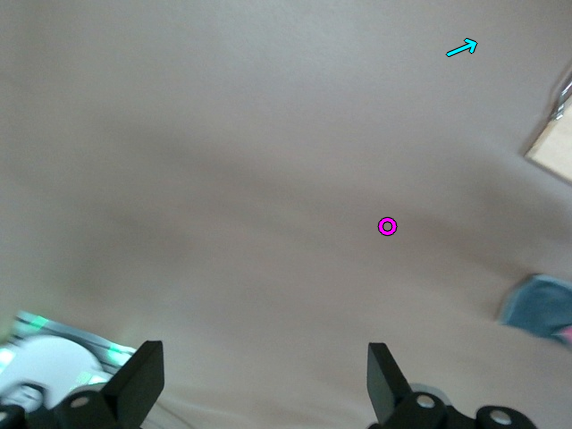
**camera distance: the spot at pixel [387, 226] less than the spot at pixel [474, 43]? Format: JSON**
{"estimate": false}

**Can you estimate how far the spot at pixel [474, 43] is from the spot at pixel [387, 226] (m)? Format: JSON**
{"estimate_m": 0.282}

